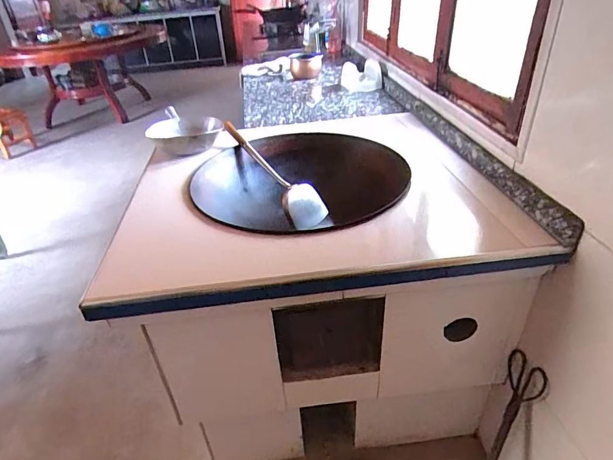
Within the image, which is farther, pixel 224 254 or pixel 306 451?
pixel 306 451

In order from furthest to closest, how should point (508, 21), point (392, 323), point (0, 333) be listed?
1. point (0, 333)
2. point (508, 21)
3. point (392, 323)

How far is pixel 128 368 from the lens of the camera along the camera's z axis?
166.2cm

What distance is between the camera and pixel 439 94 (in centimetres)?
130.6

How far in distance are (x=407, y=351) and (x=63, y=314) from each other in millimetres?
1715

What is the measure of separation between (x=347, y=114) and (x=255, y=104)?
49.5 centimetres

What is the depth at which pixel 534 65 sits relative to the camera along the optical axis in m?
0.846

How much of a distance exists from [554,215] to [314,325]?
524 millimetres

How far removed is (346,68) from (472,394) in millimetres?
1438

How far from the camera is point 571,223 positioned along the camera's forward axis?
757 mm

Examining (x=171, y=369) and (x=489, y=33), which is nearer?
(x=171, y=369)

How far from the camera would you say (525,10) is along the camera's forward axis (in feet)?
3.824

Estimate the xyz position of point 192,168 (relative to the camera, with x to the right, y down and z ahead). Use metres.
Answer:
(-0.350, -0.187, 1.245)

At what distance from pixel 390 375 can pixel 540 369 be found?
0.328 m

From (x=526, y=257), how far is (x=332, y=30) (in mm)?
1927

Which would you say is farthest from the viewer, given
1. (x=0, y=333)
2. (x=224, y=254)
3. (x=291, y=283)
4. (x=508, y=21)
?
(x=0, y=333)

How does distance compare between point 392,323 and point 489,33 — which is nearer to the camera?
point 392,323

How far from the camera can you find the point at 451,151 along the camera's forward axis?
1130 millimetres

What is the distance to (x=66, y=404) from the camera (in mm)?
1497

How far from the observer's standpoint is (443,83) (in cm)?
127.7

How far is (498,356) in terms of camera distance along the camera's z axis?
3.378ft

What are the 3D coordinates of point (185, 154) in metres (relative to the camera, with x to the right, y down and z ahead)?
(-0.378, -0.236, 1.269)

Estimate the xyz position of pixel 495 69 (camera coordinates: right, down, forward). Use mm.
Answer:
(615, -522, 1374)
